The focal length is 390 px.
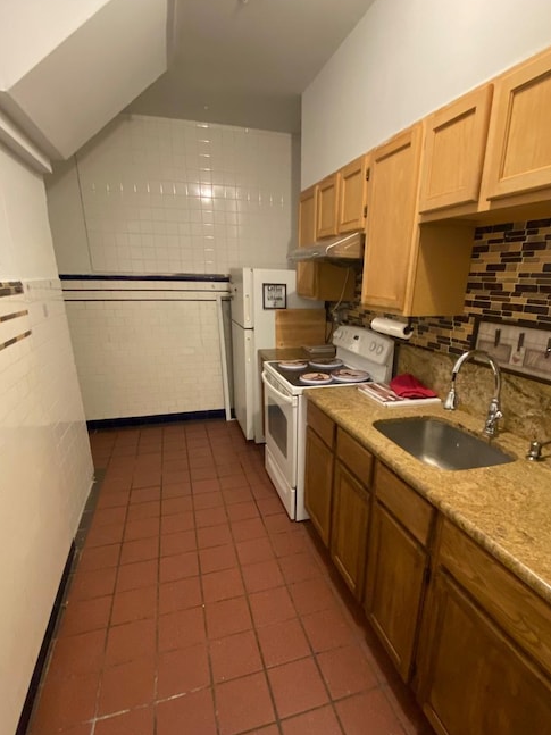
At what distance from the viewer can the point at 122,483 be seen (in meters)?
2.85

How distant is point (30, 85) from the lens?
69.2 inches

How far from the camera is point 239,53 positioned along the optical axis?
258 cm

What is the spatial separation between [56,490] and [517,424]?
85.0 inches

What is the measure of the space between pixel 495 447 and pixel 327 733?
1167 mm

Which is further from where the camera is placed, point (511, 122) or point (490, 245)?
point (490, 245)

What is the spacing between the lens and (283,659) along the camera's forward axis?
144 cm

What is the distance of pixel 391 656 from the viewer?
1.31 metres

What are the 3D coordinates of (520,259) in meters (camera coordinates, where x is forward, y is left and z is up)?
(1.48, -0.95, 0.40)

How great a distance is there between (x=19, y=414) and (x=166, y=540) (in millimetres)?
1067

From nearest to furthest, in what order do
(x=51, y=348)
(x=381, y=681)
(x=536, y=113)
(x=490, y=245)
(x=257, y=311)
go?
(x=536, y=113) → (x=381, y=681) → (x=490, y=245) → (x=51, y=348) → (x=257, y=311)

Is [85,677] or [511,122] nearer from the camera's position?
[511,122]

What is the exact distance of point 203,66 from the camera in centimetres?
276

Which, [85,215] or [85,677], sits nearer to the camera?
[85,677]

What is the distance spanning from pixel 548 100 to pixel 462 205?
0.35m

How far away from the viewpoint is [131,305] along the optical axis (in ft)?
12.4

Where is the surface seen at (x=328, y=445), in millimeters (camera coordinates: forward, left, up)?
(1840, -265, -392)

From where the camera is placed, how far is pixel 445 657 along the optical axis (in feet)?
3.35

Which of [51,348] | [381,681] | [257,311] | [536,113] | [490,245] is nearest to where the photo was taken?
[536,113]

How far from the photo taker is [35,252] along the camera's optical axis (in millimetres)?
2291

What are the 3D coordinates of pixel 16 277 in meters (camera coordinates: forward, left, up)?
(1.88, 1.14, 0.38)

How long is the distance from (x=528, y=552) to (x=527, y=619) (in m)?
0.14

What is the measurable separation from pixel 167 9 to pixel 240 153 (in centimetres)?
172
